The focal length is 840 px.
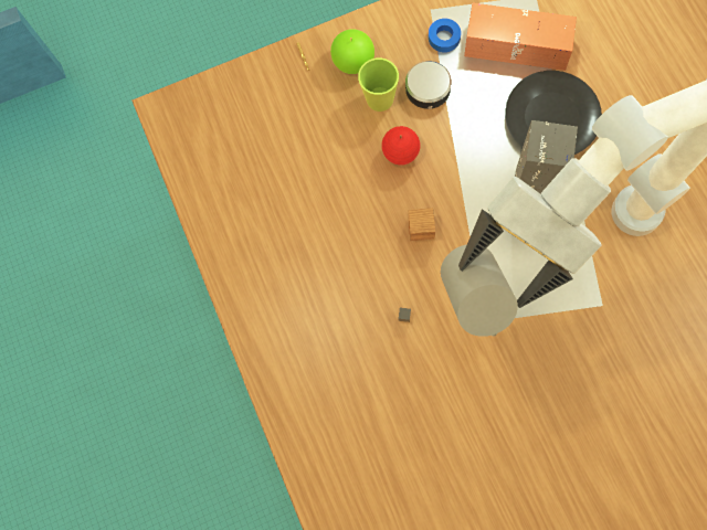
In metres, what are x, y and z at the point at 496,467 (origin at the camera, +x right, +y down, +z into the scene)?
(0.235, 0.333, 1.374)

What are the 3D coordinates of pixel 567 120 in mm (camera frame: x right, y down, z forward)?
(393, -265, 1531)

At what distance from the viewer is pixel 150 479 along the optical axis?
225.5 centimetres

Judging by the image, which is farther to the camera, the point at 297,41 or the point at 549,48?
the point at 297,41

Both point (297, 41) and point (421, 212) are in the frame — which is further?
point (297, 41)

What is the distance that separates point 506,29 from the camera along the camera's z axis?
1.516 m

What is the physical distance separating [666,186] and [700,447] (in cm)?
43.7

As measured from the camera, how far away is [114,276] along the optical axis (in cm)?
241.8

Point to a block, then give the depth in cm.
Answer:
(421, 224), 145.2 cm

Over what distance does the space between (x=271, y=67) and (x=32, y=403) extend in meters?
1.269

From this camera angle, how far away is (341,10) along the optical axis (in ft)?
8.570

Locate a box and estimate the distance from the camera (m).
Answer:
(545, 152), 1.303 m

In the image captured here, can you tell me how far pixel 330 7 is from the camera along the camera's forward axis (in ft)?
8.588

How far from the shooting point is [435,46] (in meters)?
1.581

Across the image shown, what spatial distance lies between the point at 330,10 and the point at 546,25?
123.1 centimetres

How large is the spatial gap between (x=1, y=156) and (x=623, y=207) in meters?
1.880

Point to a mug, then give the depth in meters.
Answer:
[478,293], 1.123 meters

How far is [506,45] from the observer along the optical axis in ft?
4.988

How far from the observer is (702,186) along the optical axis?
1.485m
